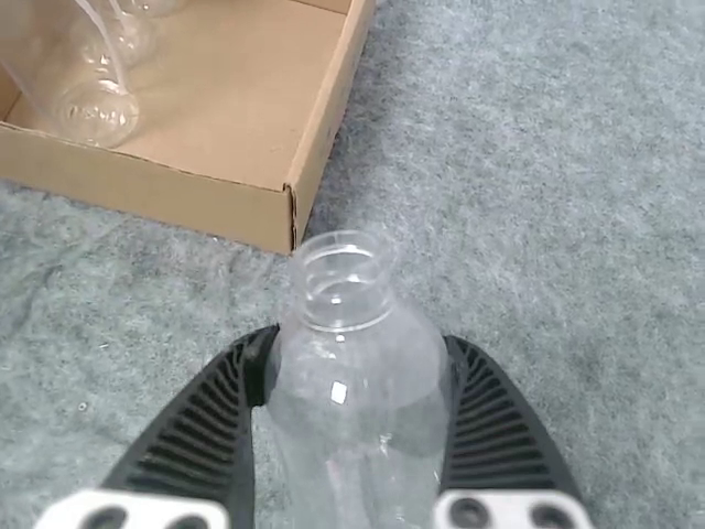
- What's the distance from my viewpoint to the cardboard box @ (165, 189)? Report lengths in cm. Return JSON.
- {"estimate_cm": 20.3}
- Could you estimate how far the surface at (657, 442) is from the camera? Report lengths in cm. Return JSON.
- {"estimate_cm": 21.8}
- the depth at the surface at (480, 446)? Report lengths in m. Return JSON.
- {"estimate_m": 0.092}
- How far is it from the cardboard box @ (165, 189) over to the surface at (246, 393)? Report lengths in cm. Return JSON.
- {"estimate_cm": 12.1}
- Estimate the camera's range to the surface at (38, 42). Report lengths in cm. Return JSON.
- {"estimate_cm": 24.8}
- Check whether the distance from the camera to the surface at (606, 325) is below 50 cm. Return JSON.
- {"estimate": true}
